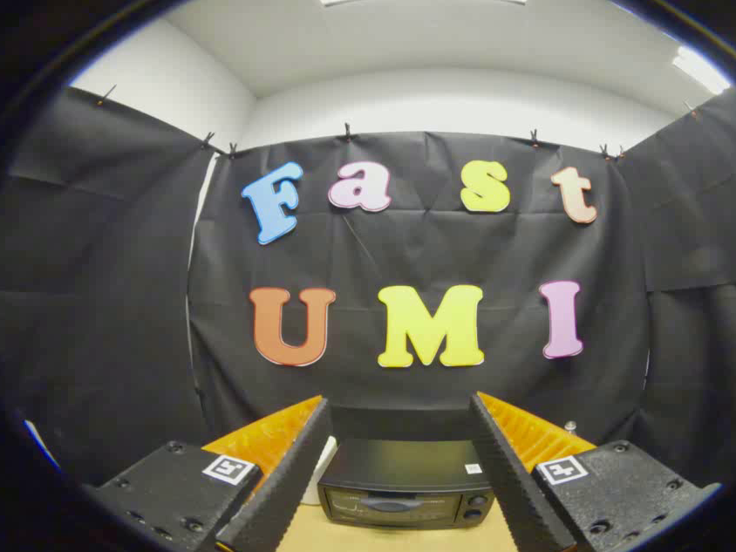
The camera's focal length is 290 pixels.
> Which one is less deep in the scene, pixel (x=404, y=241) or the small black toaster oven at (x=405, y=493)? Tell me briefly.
The small black toaster oven at (x=405, y=493) sits closer.
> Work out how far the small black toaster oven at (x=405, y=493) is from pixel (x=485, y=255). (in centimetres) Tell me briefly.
About 86.4 cm apart.
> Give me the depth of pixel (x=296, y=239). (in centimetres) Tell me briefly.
It's about 104.0 cm away.
